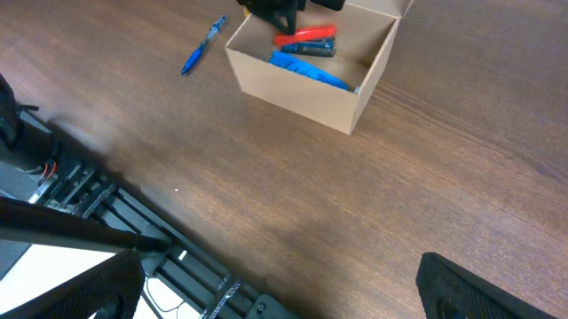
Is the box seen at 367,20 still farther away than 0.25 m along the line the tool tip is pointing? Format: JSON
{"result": true}
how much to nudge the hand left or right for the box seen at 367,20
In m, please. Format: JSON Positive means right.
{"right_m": 0.118}
